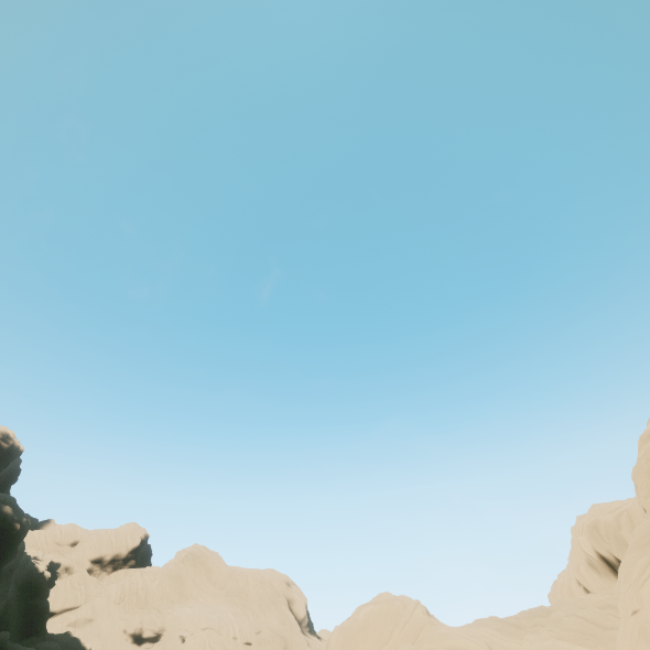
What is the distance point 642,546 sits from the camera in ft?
56.7

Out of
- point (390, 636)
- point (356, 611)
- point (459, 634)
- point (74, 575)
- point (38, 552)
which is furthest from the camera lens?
point (74, 575)

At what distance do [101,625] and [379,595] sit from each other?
240ft

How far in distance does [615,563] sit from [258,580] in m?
73.3

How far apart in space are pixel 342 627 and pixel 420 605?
7160mm

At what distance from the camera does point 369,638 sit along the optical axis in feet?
76.2

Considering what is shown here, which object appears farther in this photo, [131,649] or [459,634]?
[131,649]

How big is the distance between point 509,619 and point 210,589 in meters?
75.0

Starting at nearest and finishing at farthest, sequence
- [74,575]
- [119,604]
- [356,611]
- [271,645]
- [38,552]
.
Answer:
[356,611]
[38,552]
[271,645]
[119,604]
[74,575]

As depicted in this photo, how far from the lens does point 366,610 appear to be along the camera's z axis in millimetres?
24593

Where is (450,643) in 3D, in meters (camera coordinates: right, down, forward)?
(6.36, 16.37, 18.00)

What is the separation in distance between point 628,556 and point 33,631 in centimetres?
6621

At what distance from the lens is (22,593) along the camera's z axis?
145ft

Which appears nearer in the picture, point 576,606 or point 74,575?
point 576,606

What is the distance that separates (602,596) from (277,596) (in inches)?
2703

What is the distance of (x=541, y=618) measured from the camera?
22577 millimetres

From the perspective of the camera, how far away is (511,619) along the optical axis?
23.0 m

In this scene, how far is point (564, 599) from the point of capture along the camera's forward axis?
2409 centimetres

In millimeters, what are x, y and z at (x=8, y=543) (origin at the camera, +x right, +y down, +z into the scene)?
(-31633, 21765, 33968)

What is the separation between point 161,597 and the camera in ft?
242

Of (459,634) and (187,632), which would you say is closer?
(459,634)

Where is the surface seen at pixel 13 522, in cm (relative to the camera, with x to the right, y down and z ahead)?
(-3233, 2047, 3538)

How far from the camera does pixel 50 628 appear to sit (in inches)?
2489
